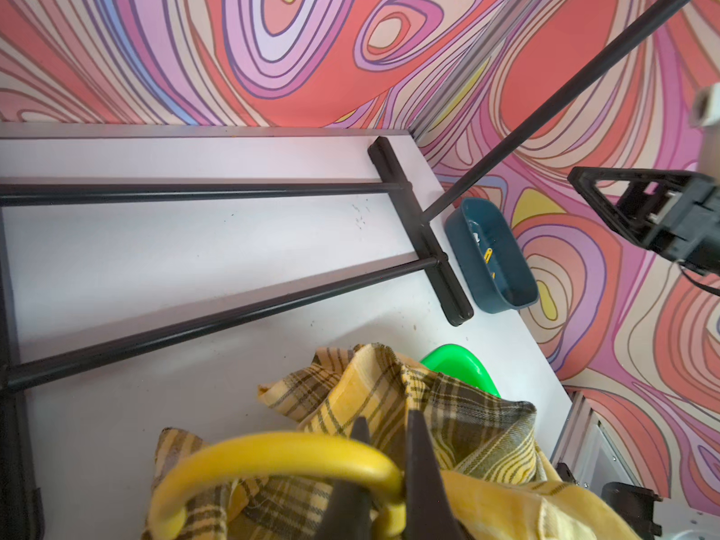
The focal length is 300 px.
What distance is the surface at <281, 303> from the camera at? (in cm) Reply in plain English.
From the lens, the surface at <281, 303> is about 36.4 centimeters away.
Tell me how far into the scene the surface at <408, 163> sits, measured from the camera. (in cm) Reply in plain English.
The surface at <408, 163> has a depth from the camera of 71.1 centimeters.
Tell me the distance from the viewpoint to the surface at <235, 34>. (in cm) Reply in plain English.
In this image, the depth of the surface at <235, 34> is roughly 39.5 centimeters.
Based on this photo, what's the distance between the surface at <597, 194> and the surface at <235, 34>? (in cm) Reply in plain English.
The distance of the surface at <597, 194> from the surface at <235, 34> is about 46.7 centimeters.
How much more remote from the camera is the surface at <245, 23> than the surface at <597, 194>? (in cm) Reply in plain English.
Along the optical axis, the surface at <245, 23> is offset behind the surface at <597, 194> by 9.3 centimeters.
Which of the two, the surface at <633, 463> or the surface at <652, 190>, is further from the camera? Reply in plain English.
Between the surface at <633, 463> and the surface at <652, 190>, the greater distance from the camera belongs to the surface at <633, 463>.
